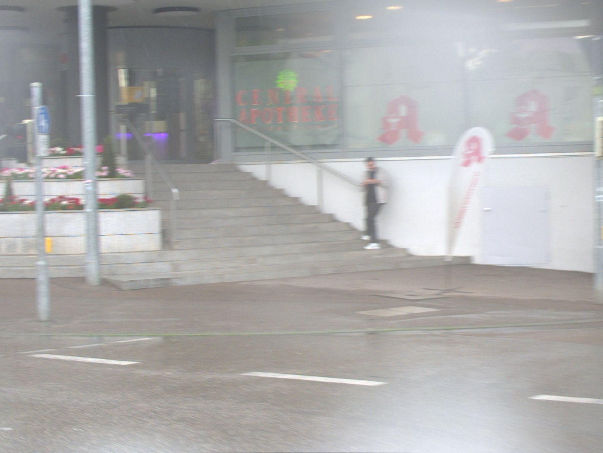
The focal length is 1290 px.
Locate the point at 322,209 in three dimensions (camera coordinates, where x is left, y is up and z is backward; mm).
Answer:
(-409, 324, -25272)

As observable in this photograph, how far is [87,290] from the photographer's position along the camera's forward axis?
20.8 m

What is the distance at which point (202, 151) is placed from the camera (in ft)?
94.8

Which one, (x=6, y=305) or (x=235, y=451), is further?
(x=6, y=305)

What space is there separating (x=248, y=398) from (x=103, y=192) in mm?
10632

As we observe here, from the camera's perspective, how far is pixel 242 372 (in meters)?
12.6

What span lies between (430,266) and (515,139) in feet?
9.52

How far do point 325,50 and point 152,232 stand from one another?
5.50 metres

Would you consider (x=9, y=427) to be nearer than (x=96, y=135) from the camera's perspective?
Yes

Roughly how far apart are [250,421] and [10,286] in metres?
12.5

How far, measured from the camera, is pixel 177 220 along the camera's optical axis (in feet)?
77.7

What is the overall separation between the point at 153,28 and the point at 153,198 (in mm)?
6360

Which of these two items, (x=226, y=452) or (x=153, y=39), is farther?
(x=153, y=39)

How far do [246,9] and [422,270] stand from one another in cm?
639

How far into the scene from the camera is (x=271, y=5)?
25.0m

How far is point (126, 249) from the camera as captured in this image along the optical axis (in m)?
22.4

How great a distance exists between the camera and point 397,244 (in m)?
24.8

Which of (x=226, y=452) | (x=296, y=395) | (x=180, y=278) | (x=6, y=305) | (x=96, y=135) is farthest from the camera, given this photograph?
(x=96, y=135)

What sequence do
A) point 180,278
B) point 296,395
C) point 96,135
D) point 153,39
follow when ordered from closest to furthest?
point 296,395 < point 180,278 < point 96,135 < point 153,39

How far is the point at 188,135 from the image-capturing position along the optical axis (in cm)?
3088

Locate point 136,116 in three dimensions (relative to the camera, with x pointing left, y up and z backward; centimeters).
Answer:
(364, 239, -2838)

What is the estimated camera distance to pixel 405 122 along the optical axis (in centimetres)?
2495

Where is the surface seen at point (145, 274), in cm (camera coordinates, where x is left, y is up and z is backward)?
(264, -80, -2188)
